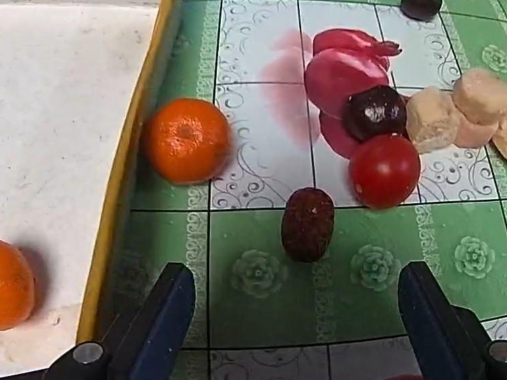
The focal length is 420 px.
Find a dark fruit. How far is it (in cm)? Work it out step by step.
Pixel: (310, 208)
Edges: (307, 187), (307, 262)
Size in pixels = 262 - 187 = 75 px
Actual size: about 2.9 cm
Distance from the camera = focal length * actual size / size in pixels = 420 * 2.9 / 75 = 16.2 cm
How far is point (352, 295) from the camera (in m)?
0.163
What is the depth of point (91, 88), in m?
0.193
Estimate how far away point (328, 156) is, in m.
0.193
